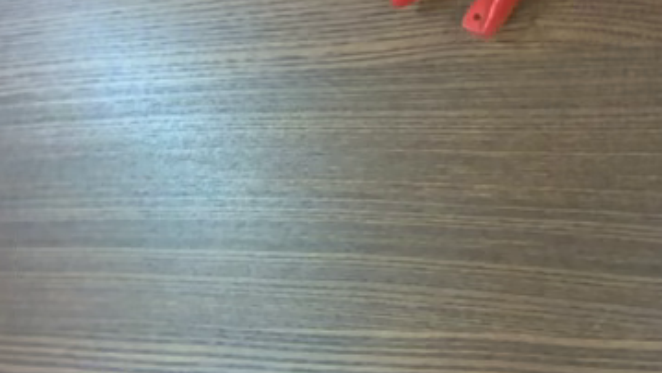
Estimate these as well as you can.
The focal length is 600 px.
What is the distance between the camera and the point at (2,80)? Answer in a sentence.
I'd say 33.9 cm.
At what distance from the camera does the point at (166,72) appear? Tell me briefly.
Around 30.4 cm.
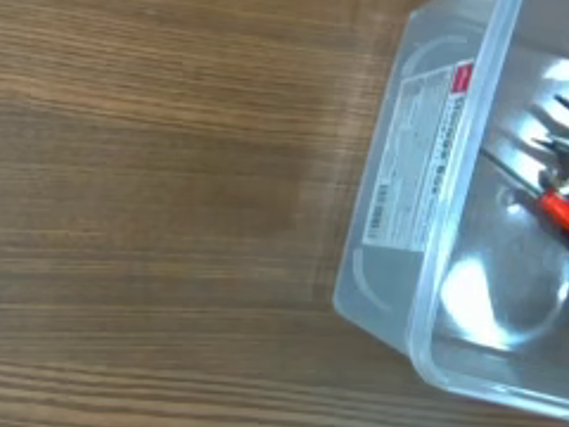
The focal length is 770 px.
What is the distance between the camera and the point at (20,27)? Answer in a sentence.
I'd say 34.0 cm.
At what distance from the camera does the point at (254,136) appear? Tell me briefly.
Around 38.7 cm.
